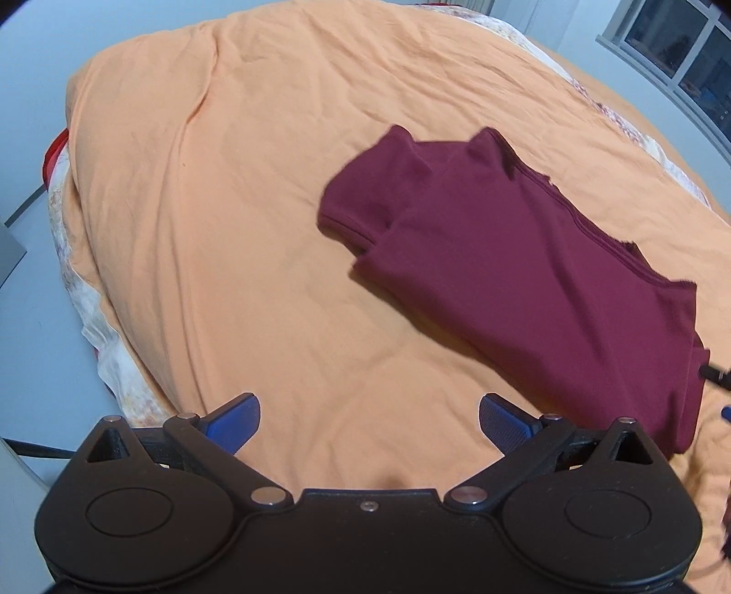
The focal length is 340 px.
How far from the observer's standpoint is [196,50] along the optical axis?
40.0cm

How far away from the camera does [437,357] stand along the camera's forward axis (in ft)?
0.956

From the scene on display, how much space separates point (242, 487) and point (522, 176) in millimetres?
416

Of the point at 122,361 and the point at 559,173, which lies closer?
the point at 122,361

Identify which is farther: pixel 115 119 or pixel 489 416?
pixel 115 119

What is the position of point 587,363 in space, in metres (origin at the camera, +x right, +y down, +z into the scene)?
(0.192, 0.040, 0.266)

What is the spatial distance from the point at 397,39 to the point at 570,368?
61.4 centimetres

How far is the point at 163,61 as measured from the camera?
0.377 meters

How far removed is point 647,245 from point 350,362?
0.470m

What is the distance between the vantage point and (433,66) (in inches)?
18.27

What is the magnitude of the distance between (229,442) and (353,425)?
5.97 inches

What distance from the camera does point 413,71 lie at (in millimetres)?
455

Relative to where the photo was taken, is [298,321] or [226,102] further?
[226,102]

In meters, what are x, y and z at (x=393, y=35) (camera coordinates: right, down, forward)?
(0.037, -0.532, 0.483)

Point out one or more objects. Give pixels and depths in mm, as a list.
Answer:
- folded maroon garment (526,256): 302 mm
- bare orange sheet (228,238): 295 mm

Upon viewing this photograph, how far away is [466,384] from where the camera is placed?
0.939 ft

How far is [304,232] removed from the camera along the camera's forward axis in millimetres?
315

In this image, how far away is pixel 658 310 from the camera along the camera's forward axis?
0.330m
